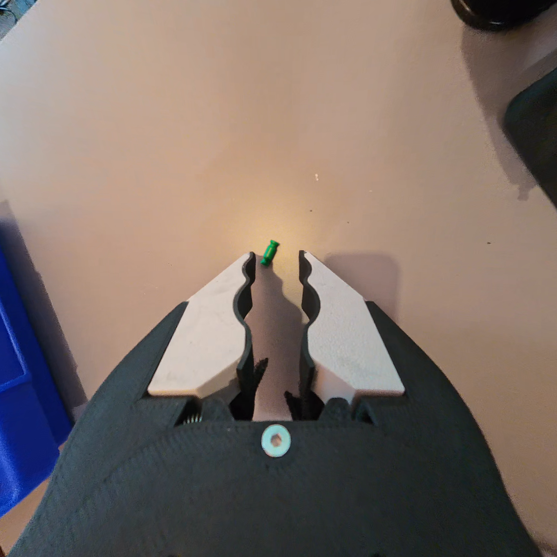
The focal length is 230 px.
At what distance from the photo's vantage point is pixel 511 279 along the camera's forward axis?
14.1 cm

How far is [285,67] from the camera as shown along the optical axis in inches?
5.95

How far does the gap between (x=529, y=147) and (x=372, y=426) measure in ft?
0.578

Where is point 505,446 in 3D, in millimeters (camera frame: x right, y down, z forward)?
(143, 106, 147)

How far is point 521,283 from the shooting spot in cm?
14.1

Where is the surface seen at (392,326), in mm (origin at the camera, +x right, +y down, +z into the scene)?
(40, 17, 82)

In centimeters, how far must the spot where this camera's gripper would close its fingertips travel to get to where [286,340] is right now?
6.0

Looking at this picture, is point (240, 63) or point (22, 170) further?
point (22, 170)

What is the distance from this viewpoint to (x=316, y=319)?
0.085 metres

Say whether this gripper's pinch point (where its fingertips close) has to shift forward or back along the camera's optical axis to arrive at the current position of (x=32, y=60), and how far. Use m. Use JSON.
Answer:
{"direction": "forward", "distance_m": 0.022}

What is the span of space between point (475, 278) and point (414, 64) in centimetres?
13.5

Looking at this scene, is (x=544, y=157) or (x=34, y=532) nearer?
(x=34, y=532)

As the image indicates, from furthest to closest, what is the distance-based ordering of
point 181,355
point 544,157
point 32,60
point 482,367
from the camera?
point 32,60 → point 482,367 → point 544,157 → point 181,355

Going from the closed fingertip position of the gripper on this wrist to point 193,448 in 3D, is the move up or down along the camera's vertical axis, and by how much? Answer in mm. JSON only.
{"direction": "down", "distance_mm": 50}

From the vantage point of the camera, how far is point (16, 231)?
0.607 feet

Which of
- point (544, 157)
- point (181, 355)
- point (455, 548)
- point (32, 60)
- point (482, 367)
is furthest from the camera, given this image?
point (32, 60)

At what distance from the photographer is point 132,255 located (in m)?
0.174

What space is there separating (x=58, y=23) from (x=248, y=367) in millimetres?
278

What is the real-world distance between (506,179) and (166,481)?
20.7 centimetres

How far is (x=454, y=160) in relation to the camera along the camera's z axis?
14.2cm

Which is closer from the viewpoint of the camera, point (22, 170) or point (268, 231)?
point (268, 231)

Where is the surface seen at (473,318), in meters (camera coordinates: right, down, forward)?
(0.122, 0.025, 0.146)

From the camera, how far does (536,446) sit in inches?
5.70

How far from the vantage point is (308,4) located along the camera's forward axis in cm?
14.7

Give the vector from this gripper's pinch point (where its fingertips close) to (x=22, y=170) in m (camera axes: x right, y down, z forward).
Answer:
(-0.198, -0.068, 0.029)

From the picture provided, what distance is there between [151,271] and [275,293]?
0.094 m

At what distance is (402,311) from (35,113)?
0.303 m
